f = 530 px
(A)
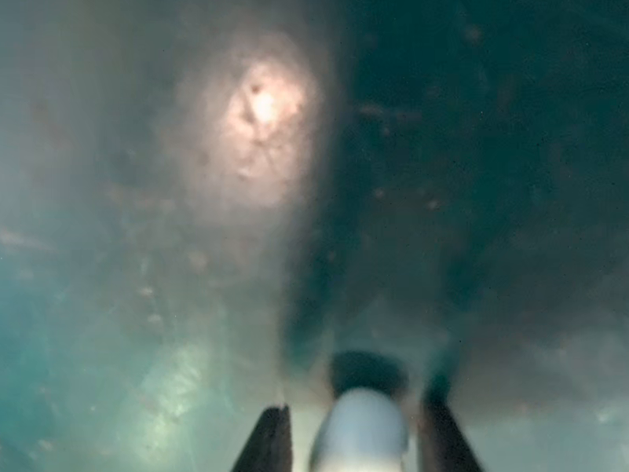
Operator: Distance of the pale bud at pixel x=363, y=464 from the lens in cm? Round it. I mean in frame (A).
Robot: Approx. 9 cm
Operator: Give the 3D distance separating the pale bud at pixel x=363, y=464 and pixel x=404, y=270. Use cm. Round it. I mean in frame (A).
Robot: Approx. 3 cm
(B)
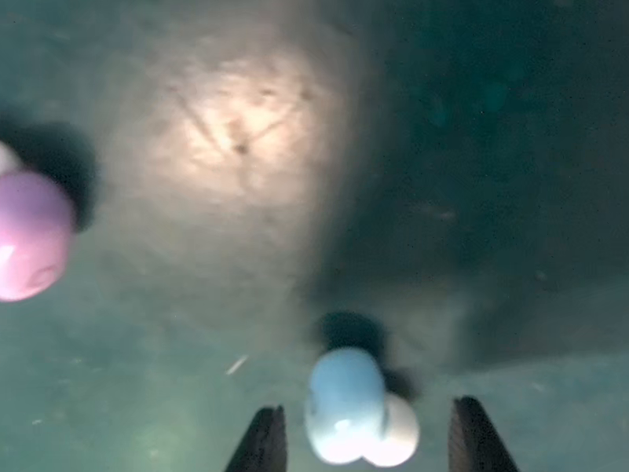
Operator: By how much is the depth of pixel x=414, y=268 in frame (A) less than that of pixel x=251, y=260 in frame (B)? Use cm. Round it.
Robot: 3 cm
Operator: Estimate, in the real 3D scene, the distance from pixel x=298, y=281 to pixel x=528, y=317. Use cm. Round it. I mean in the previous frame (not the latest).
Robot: Approx. 3 cm
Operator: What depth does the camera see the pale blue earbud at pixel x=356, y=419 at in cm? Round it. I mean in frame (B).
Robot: Approx. 10 cm
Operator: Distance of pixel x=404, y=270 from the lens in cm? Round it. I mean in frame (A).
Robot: Approx. 8 cm
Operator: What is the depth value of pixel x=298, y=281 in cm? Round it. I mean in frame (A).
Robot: Approx. 8 cm
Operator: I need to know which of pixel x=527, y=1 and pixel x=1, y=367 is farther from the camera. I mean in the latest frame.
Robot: Pixel x=1, y=367
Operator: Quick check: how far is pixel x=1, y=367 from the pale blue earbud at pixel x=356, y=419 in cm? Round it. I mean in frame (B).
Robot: Approx. 9 cm
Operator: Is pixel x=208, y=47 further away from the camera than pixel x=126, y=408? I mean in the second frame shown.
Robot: No
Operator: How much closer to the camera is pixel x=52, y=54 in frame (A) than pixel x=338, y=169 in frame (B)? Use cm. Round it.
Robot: 2 cm
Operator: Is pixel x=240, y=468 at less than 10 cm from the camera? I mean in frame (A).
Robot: Yes
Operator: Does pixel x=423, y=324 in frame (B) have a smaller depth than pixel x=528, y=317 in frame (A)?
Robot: No
